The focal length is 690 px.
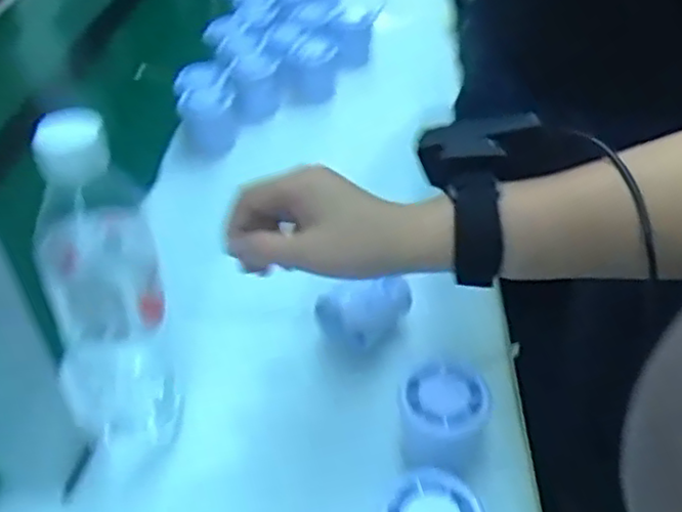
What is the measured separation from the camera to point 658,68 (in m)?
0.56

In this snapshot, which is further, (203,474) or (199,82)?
(199,82)

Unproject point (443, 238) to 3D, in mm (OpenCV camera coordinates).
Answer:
(55, -10, 368)

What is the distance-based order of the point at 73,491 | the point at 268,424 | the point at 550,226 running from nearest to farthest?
the point at 550,226 < the point at 73,491 < the point at 268,424

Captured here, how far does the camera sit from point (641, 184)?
34.0cm

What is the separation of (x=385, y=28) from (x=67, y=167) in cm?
72.0

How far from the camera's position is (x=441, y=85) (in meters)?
1.02

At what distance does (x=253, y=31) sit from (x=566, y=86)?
0.44 meters

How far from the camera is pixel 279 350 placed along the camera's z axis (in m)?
0.53

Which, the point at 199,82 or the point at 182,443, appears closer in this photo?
the point at 182,443

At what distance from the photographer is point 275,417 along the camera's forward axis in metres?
0.51

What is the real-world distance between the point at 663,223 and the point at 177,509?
33.9 centimetres

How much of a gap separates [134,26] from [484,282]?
1107mm

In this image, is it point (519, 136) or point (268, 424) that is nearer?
point (519, 136)

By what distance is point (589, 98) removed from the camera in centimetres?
59.0

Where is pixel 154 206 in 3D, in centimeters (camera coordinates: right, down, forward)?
(-16.5, -4.4, 60.5)

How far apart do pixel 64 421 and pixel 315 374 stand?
0.18 meters

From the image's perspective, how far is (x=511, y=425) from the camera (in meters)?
0.45

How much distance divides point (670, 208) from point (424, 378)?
17.7 centimetres

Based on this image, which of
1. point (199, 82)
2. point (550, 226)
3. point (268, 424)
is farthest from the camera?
point (199, 82)

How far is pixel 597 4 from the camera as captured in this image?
1.707ft

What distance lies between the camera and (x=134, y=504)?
17.41 inches

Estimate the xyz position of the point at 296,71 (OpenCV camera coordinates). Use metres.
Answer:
(-0.053, -0.219, 0.812)
